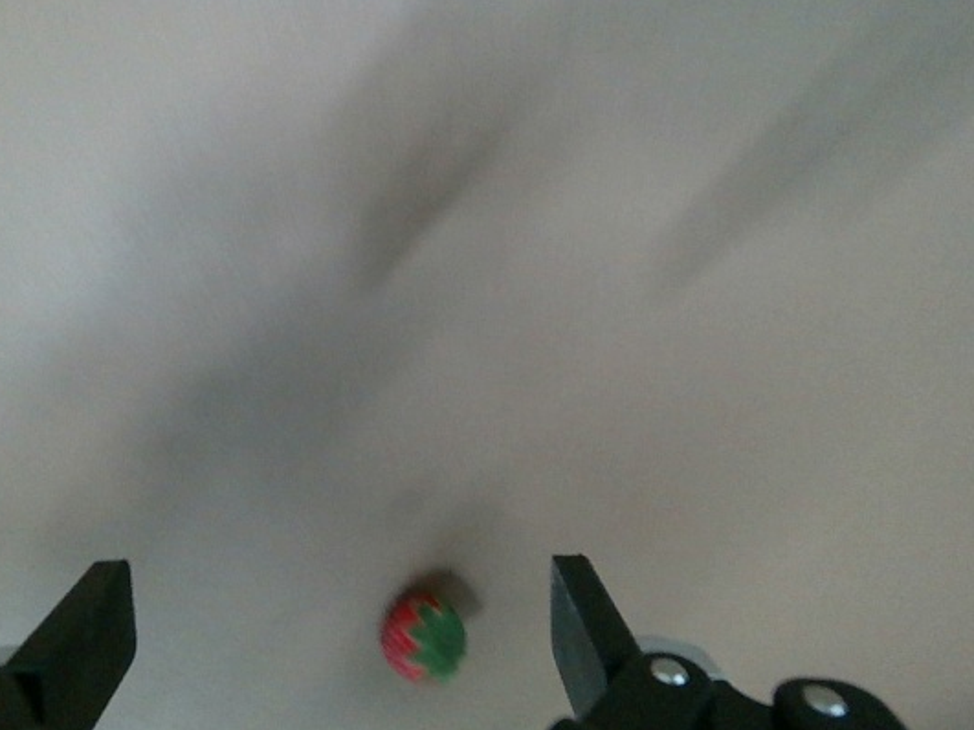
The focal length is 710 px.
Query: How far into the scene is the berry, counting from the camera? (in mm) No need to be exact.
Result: 278mm
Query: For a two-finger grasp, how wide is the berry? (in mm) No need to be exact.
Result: 35mm
